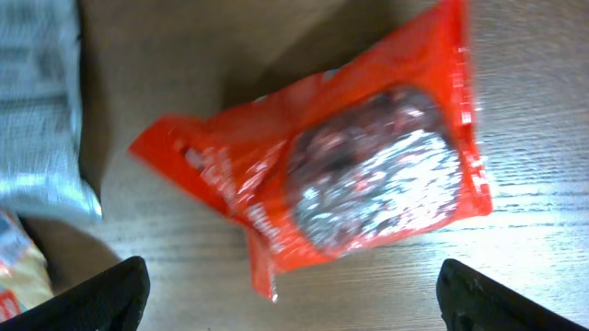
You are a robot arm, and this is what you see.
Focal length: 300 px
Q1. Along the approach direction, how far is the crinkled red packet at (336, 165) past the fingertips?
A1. I'd say 4.4 centimeters.

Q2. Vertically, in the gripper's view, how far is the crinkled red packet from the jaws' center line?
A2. Moving 1.8 centimeters up aligns it.

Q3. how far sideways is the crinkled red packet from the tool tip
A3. Roughly 1.9 centimeters right for the crinkled red packet.

